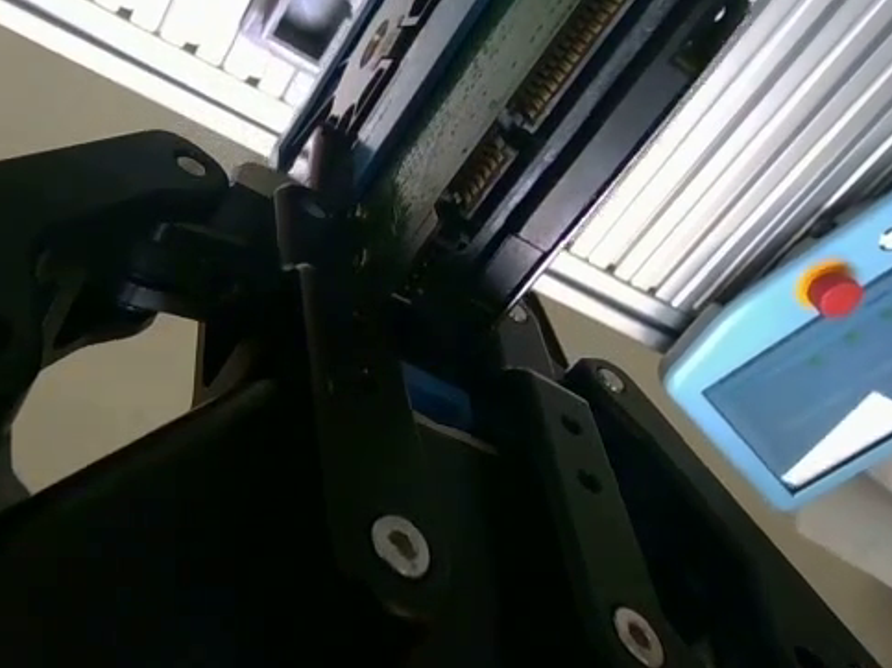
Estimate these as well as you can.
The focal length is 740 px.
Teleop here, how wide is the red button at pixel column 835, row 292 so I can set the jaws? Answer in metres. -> Approx. 0.031 m
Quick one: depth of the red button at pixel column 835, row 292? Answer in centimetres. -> Approx. 45.4 cm
